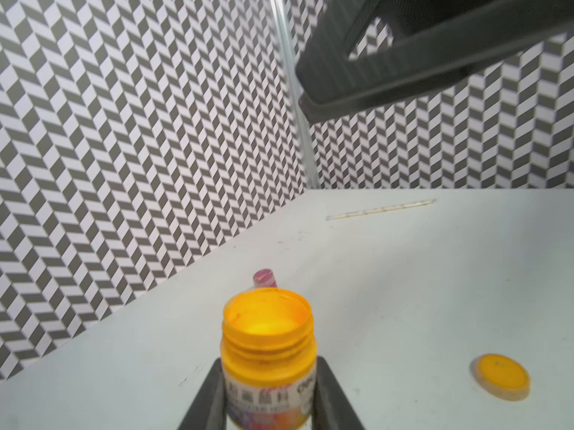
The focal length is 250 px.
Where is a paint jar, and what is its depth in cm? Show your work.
Position in the image: (269, 349)
Edge pixels: (221, 358), (316, 358)
Size in pixels = 316 - 221 = 95 px
Physical size ≈ 2.9 cm
Distance = focal length × physical size / size in pixels = 250 × 2.9 / 95 = 7.6 cm
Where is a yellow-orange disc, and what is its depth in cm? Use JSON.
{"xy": [499, 374], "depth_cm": 20.1}
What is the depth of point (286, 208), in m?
0.708
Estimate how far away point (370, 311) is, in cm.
30.4
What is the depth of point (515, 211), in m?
0.396
